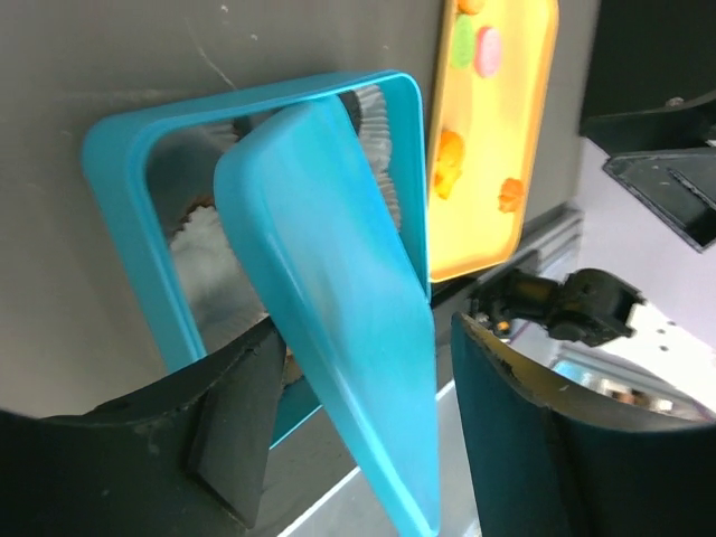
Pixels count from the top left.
[request] Does the pink round lie within pixel columns width / 2 to width?
[reply] Yes.
[request] If a flashlight at the pink round were aimed straight at the lid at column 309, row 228, which way across the photo would its beam point, left or right?
[reply] Left.
[request] If a ripple spread out evenly in all directions from the camera, which object would it pass second, the pink round or the lid?
[reply] The pink round.
[request] If the pink round gets picked up only if it is not closer to the camera than the lid, does the pink round get picked up?
[reply] Yes.
